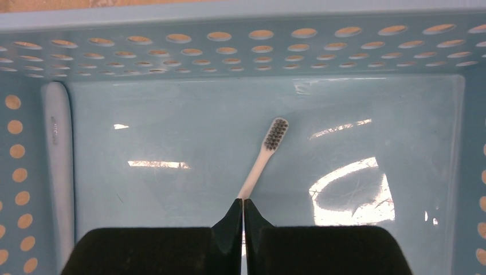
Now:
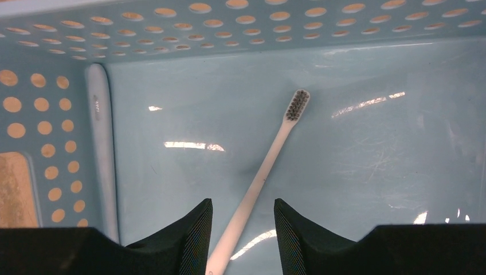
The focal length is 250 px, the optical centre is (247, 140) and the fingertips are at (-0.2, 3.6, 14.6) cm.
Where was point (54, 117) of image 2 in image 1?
[1, 142]
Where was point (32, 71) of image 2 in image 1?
out of view
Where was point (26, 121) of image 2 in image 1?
out of view
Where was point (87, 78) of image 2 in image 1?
[44, 97]
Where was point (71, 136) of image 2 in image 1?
[21, 163]
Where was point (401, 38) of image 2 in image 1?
[374, 71]
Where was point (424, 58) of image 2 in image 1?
[394, 91]
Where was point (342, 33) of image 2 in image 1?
[321, 65]
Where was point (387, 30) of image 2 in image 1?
[363, 65]
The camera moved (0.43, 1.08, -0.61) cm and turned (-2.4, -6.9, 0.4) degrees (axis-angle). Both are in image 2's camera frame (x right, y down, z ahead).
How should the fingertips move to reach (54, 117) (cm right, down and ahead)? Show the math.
Match in image 1: (1, 142)
Lens distortion: small
Without the rotation = (1, 142) rotated by (2.4, 6.9, -0.4) degrees = (54, 133)
Disparity in y = 133 - 117 = 16 px
Pixels from centre = 133 - 140 = -7 px
Depth = (focal length * move down - pixels from centre * move ahead) / disparity = (250 * 1.08 - (-7) * (-0.61)) / 16 = (270 - 4.27) / 16 = 265.73 / 16 = 16.6 cm
Right of the camera ~ -13.1 cm
Down from the camera ~ -1.6 cm
Offset = (right, down, depth) - fingertips = (-13.1, -1.6, 16.6) - (-0.2, 3.6, 14.6) = (-12.9, -5.2, 2.0) cm
Would closing now pinch that exact spot? no
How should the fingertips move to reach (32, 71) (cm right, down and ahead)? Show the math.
Match in image 1: out of view, so can't triangulate
Depth by eye ~ 14.5 cm
Right of the camera ~ -12.7 cm
Down from the camera ~ -4.1 cm
Offset = (right, down, depth) - fingertips = (-12.7, -4.1, 14.5) - (-0.2, 3.6, 14.6) = (-12.5, -7.7, -0.1) cm
Would closing now pinch that exact spot? no
